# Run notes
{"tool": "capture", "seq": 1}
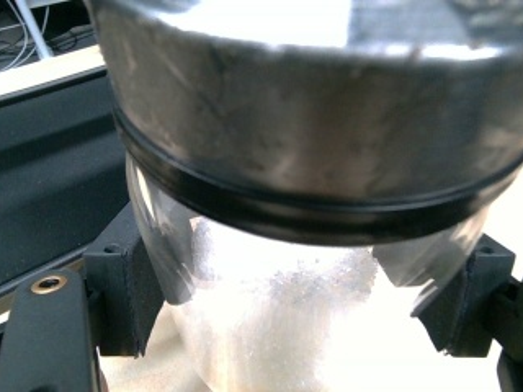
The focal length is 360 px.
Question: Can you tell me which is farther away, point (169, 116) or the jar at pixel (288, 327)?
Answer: The jar at pixel (288, 327)

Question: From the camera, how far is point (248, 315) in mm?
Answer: 66 mm

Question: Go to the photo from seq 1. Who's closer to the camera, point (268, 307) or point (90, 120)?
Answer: Point (268, 307)

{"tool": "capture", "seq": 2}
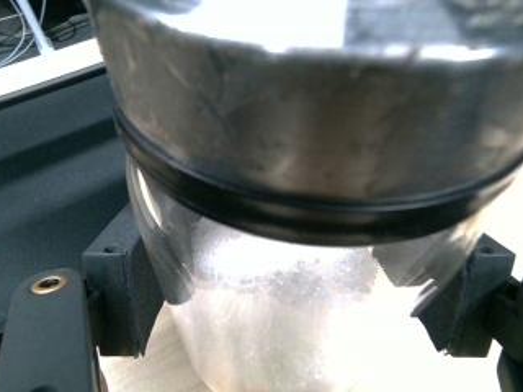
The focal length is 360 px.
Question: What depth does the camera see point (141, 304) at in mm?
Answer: 78 mm

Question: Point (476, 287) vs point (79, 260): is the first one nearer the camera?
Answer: Yep

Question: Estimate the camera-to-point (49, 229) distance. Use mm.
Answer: 188 mm

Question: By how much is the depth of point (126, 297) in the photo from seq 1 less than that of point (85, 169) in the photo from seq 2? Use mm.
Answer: 148 mm

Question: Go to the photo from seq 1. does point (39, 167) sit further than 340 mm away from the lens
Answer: Nope

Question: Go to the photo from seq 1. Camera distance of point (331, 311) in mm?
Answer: 63 mm

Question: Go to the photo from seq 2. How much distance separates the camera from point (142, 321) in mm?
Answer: 78 mm

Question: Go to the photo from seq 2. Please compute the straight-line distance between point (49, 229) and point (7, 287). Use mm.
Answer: 36 mm

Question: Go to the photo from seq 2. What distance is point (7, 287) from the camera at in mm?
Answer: 164 mm

